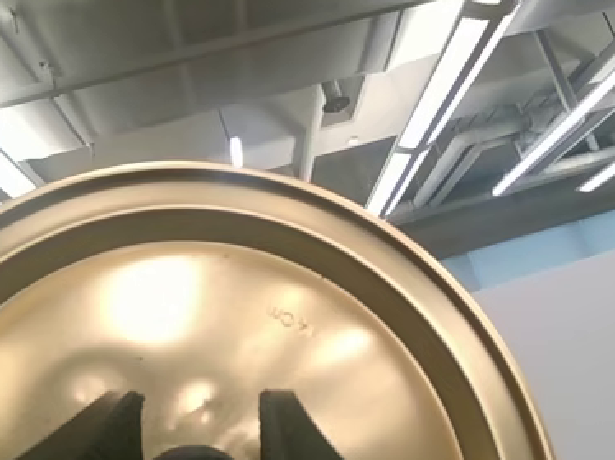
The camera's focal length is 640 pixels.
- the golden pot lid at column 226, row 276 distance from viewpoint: 15 cm.
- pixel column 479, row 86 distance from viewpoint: 449 cm.
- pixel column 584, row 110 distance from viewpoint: 409 cm.
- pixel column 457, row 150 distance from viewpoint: 502 cm.
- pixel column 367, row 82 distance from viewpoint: 390 cm.
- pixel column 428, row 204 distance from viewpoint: 570 cm.
